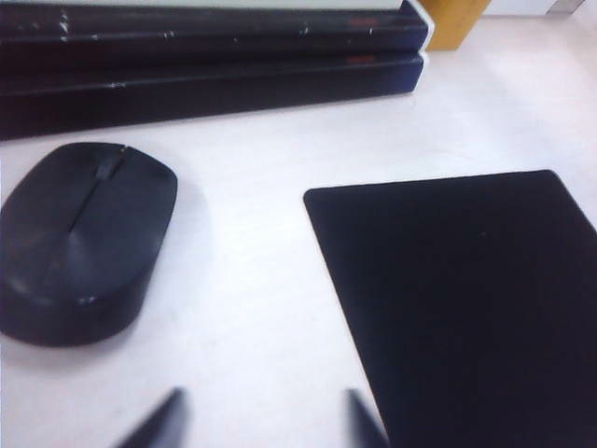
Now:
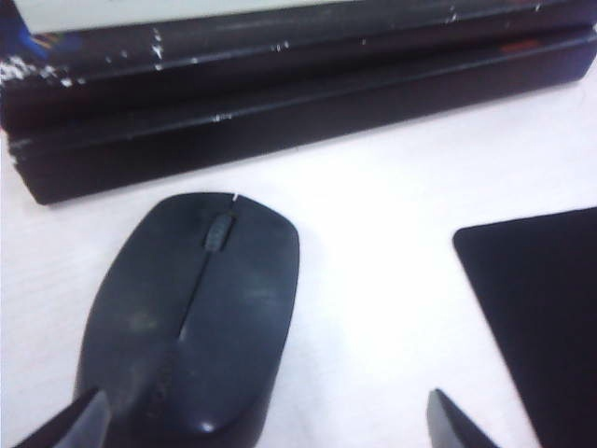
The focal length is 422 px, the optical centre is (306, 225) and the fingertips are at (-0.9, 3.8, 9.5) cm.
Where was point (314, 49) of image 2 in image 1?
[195, 41]
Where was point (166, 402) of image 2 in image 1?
[59, 275]
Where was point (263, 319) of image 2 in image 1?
[141, 230]
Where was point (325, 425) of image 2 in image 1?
[189, 317]
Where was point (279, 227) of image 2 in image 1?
[159, 170]
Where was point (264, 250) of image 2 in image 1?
[145, 184]
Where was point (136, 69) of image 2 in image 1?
[45, 38]
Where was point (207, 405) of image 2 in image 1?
[92, 280]
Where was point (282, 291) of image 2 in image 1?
[158, 213]
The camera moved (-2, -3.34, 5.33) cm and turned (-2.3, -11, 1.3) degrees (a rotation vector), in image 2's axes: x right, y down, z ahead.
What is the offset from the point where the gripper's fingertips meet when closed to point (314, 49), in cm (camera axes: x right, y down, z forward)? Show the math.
In image 1: (195, 41)
Lens distortion: small
With the camera's turn undone = (195, 41) rotated by (2.3, 11, -1.3) degrees = (273, 28)
Disparity in x = 273 - 314 = -41 px
Pixels from centre = 273 - 306 = -33 px
Depth = (focal length · move right - pixels from centre · move ahead) / disparity = (422 · (-2) - (-33) · 5.33) / (-41) = (-844 - (-175.89)) / (-41) = -668.11 / (-41) = 16.3 cm
Right of the camera = (x - centre x) · depth / focal length = (314 - 306) · 16.3 / 422 = 0.3 cm
Down from the camera = (y - centre y) · depth / focal length = (49 - 225) · 16.3 / 422 = -6.8 cm
Offset = (right, down, depth) - fingertips = (0.3, -6.8, 16.3) - (-0.9, 3.8, 9.5) = (1.2, -10.6, 6.8) cm
Is that point where the fingertips would close? no
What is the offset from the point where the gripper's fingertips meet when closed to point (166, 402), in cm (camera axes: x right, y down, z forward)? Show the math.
In image 1: (59, 275)
Lens distortion: small
With the camera's turn undone = (59, 275) rotated by (2.3, 11, -1.3) degrees = (159, 259)
Disparity in y = 259 - 402 = -143 px
Pixels from centre = 259 - 225 = 34 px
Depth = (focal length · move down - pixels from centre · move ahead) / disparity = (422 · (-3.34) - 34 · 5.33) / (-143) = (-1409.48 - 181.22) / (-143) = -1590.7 / (-143) = 11.1 cm
Right of the camera = (x - centre x) · depth / focal length = (166 - 306) · 11.1 / 422 = -3.7 cm
Down from the camera = (y - centre y) · depth / focal length = (402 - 225) · 11.1 / 422 = 4.7 cm
Offset = (right, down, depth) - fingertips = (-3.7, 4.7, 11.1) - (-0.9, 3.8, 9.5) = (-2.8, 0.9, 1.6) cm
Is that point where the fingertips would close? maybe
